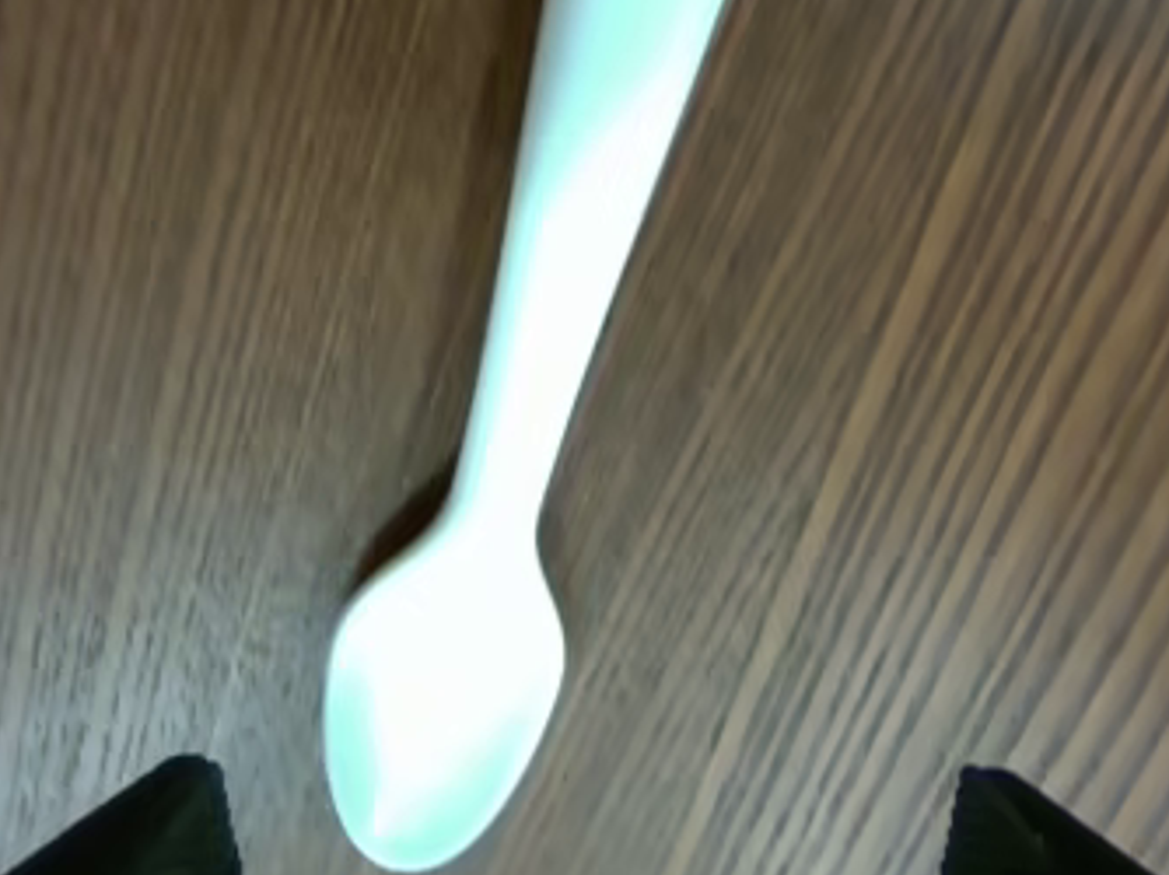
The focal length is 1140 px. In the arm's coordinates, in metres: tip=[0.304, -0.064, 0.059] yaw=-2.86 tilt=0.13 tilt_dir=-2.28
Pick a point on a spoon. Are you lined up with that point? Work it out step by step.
Spoon: pixel (446, 659)
Spot straight below the gripper: (542, 506)
Offset right in the image ≈ -0.013 m
Offset up in the image ≈ -0.024 m
Image right, in the arm's axes = (cos(yaw), sin(yaw)) = (cos(-2.86), sin(-2.86)) = (-0.961, -0.278)
Image up, in the arm's axes = (-sin(yaw), cos(yaw)) = (0.278, -0.961)
Move = offset right × image right + offset up × image up = -0.013 × (-0.961, -0.278) + (-0.024) × (0.278, -0.961) = (0.006, 0.027) m
Target = tip + move = (0.304, -0.064) + (0.006, 0.027) = (0.310, -0.037) m
Distance to move = √(0.006² + 0.027²) = 0.028 m
Lined up (within 0.02 m)? 0.028 ≥ 0.02, so no
